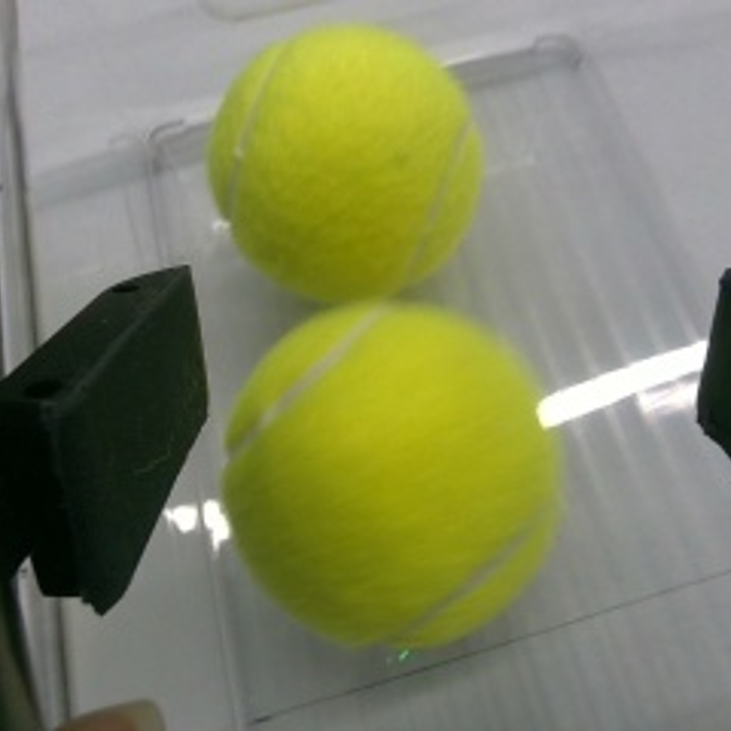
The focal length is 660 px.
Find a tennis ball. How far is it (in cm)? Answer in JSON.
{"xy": [391, 476], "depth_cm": 11.6}
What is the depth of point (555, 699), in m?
0.15
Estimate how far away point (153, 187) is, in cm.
21.4
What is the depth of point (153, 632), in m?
0.16
